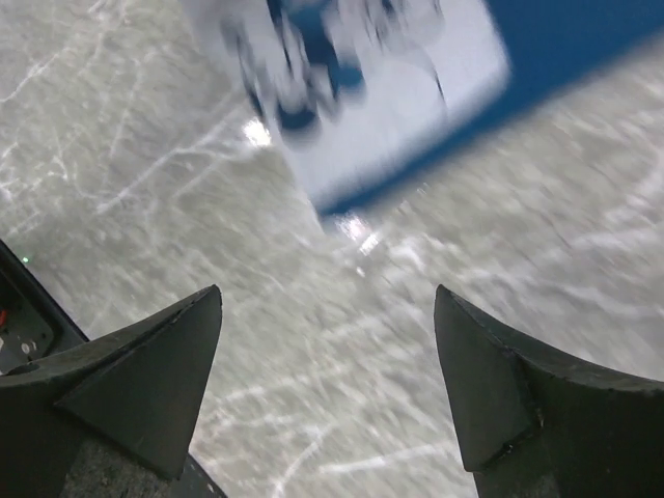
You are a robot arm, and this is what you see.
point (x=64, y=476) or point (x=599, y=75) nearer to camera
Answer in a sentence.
Of point (x=64, y=476) and point (x=599, y=75), the shallower in depth is point (x=64, y=476).
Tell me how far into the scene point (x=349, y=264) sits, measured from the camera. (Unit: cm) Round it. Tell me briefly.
The photo places point (x=349, y=264) at a depth of 29 cm.
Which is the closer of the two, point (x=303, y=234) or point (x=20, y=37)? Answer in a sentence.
The nearer to the camera, of point (x=303, y=234) and point (x=20, y=37), is point (x=303, y=234).
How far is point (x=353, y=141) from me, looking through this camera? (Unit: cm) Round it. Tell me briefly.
The camera's distance to point (x=353, y=141) comes out to 26 cm.
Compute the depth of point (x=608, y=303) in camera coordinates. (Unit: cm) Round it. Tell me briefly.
Along the camera's viewing axis, point (x=608, y=303) is 24 cm out.
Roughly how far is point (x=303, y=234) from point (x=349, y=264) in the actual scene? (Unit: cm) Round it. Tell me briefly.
As the crow flies, point (x=303, y=234) to point (x=349, y=264) is 4 cm.
